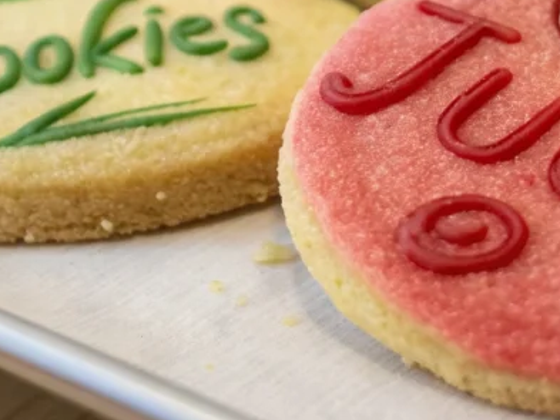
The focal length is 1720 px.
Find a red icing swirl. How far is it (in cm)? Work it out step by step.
Pixel: (462, 239)
Opposite edges: (396, 238), (527, 234)
Size in pixels = sqrt((527 - 396)**2 + (238 - 234)**2) = 131 px
True size ~ 1.5 cm
Distance = focal length * true size / size in pixels = 1720 * 1.5 / 131 = 19.7 cm
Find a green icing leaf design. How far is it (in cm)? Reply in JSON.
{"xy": [94, 126], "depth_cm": 22.2}
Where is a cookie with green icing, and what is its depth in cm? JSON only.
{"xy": [63, 103], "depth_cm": 22.6}
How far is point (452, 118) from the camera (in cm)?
20.7
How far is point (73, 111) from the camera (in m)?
0.224
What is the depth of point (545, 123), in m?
0.206
